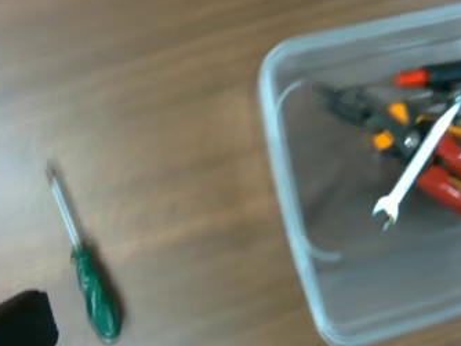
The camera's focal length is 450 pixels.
Distance between end-effector fingertips and the screwdriver at [104, 309] in mm? Leave out the unit.
263

